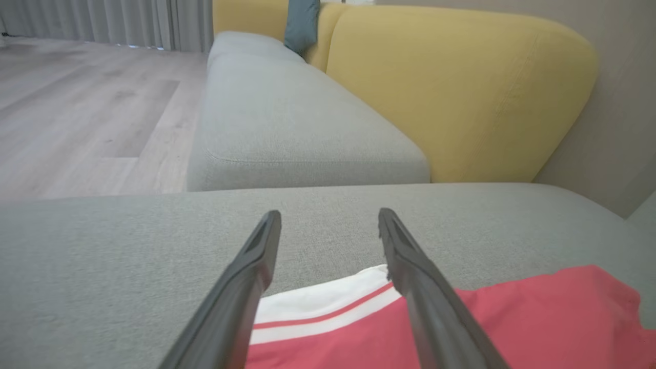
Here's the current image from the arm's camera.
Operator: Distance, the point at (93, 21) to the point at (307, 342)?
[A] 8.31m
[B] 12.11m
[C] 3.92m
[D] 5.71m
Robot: C
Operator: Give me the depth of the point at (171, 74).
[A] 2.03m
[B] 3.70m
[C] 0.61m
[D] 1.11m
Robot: A
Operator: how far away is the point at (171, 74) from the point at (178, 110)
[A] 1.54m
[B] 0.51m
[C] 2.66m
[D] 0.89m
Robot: D
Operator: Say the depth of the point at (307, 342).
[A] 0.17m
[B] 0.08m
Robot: A
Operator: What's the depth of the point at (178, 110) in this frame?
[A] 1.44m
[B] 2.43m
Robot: A
